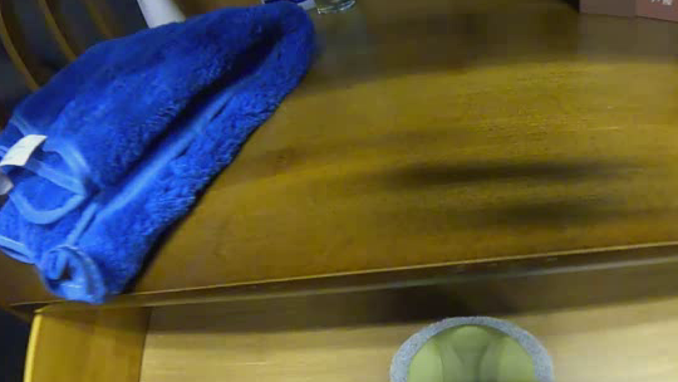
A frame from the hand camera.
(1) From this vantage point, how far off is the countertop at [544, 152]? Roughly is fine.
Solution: ~13 cm
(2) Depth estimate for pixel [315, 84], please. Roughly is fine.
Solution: ~21 cm
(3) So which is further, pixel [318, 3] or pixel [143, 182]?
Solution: pixel [318, 3]
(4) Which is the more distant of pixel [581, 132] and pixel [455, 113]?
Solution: pixel [455, 113]
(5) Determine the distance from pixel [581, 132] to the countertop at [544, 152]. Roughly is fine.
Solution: ~2 cm
